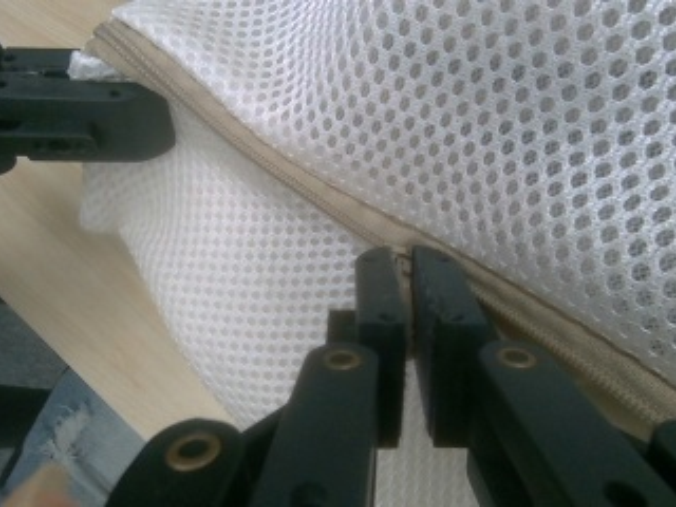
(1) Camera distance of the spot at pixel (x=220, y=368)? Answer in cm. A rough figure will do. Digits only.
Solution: 12
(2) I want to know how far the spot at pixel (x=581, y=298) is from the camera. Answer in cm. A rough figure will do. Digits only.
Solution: 8
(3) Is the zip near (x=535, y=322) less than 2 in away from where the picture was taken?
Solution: no
